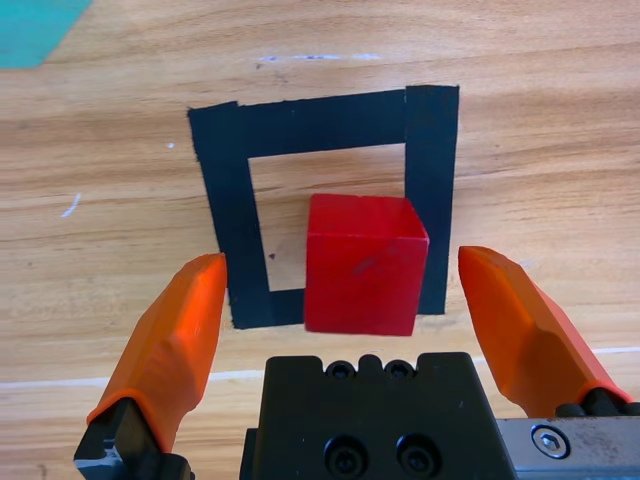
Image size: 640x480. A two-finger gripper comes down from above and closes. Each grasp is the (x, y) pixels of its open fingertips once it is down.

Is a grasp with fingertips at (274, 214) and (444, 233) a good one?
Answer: Yes

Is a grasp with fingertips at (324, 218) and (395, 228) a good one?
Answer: No

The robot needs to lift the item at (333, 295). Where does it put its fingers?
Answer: [[279, 246], [432, 253]]

